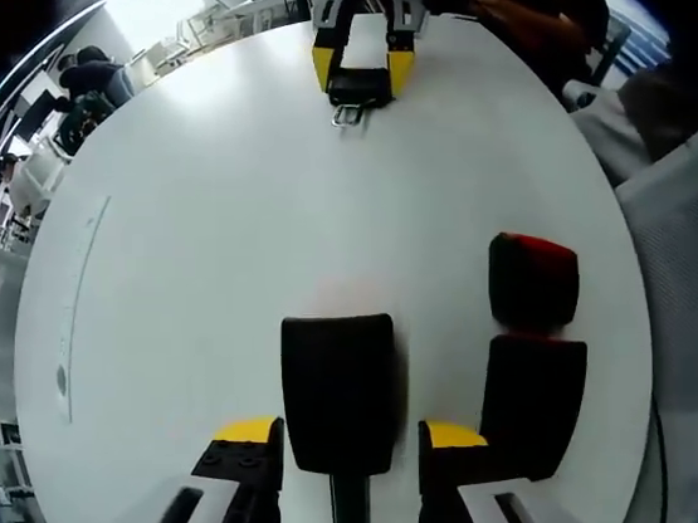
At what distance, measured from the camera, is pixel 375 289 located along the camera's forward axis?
14.4 centimetres

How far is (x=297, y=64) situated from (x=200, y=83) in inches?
7.07

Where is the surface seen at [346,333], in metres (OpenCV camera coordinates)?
(-0.001, 0.029, 0.106)

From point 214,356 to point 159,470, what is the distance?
11.7 centimetres

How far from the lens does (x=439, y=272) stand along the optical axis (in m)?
0.142

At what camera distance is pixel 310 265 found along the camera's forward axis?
155 millimetres

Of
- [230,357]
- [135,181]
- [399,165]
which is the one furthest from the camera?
[135,181]

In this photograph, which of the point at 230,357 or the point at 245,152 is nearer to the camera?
the point at 230,357

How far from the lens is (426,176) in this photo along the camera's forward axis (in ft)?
0.549

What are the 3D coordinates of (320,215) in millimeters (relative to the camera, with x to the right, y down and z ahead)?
(-18, -29, 166)

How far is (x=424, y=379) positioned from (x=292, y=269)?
0.096m

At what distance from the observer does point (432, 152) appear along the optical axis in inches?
6.90

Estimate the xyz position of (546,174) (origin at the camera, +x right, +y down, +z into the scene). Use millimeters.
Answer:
(153, -74, 159)

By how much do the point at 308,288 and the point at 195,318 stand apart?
3.24 inches

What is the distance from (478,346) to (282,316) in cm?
11.0

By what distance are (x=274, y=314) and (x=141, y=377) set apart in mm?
129

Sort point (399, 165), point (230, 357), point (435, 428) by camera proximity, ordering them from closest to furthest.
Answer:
point (435, 428) → point (230, 357) → point (399, 165)

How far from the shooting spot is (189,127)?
248 mm

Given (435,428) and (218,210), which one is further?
(218,210)

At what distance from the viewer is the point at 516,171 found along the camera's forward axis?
0.162 meters

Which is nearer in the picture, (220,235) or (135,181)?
(220,235)

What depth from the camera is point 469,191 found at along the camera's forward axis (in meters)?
0.159

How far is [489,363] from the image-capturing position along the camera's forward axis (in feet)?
0.364
